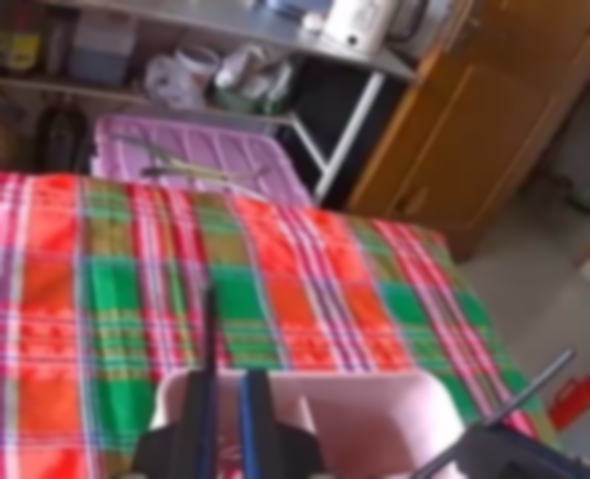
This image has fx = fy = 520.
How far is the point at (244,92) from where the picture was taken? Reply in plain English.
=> Close to 1447 millimetres.
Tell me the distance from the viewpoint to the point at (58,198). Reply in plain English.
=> Roughly 433 millimetres.
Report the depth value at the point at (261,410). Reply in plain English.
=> About 102 millimetres from the camera.
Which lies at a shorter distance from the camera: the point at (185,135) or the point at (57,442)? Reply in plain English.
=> The point at (57,442).
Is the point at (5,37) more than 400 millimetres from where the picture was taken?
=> Yep
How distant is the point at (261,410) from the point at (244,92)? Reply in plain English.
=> 1427 millimetres or so.
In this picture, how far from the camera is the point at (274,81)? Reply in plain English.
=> It's 1462 millimetres away.
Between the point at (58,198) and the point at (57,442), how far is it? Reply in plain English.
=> Roughly 236 millimetres in a straight line.
